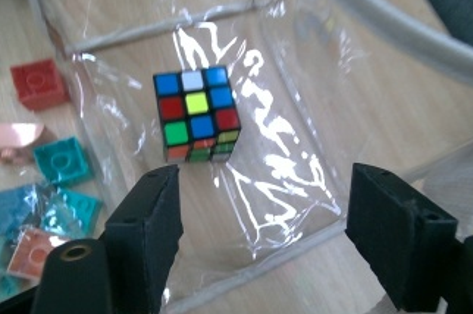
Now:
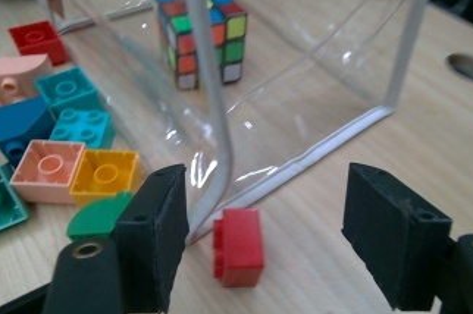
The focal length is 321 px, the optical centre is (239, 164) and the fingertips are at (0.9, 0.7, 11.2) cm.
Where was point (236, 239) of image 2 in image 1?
out of view
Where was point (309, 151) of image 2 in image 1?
[264, 262]
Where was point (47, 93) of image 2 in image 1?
[43, 166]
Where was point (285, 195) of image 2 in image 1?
[230, 299]
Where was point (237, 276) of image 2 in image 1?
out of view
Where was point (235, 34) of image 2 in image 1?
[227, 140]
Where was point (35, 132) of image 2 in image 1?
[29, 220]
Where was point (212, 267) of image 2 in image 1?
out of view
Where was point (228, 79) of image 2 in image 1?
[217, 160]
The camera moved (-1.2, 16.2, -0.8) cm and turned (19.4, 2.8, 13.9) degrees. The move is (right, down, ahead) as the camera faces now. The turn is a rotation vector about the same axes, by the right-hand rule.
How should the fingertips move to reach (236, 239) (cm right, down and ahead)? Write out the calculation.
In image 1: out of view, so can't triangulate
Depth ≈ 15.5 cm
Right of the camera = (x - centre x) · depth / focal length = (236 - 239) · 15.5 / 321 = -0.1 cm
Down from the camera = (y - centre y) · depth / focal length = (239 - 164) · 15.5 / 321 = 3.6 cm
Offset = (right, down, depth) - fingertips = (-0.1, 3.6, 15.5) - (0.9, 0.7, 11.2) = (-1.0, 2.9, 4.3) cm
Would the fingertips close on that exact spot? no
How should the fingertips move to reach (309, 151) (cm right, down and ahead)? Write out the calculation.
In image 1: (264, 262)
Lens distortion: small
With the camera's turn undone = (264, 262) rotated by (-19.4, -2.8, -13.9) degrees = (293, 389)
Parallax in y = 389 - 151 = 238 px
Pixels from centre = 389 - 164 = 225 px
Depth = (focal length · move down - pixels from centre · move ahead) / parallax = (321 · 16.2 - 225 · (-0.8)) / 238 = (5200.2 - (-180)) / 238 = 5380.2 / 238 = 22.6 cm
Right of the camera = (x - centre x) · depth / focal length = (309 - 239) · 22.6 / 321 = 4.9 cm
Down from the camera = (y - centre y) · depth / focal length = (151 - 164) · 22.6 / 321 = -0.9 cm
Offset = (right, down, depth) - fingertips = (4.9, -0.9, 22.6) - (0.9, 0.7, 11.2) = (4.0, -1.6, 11.4) cm
Would the fingertips close on that exact spot? no
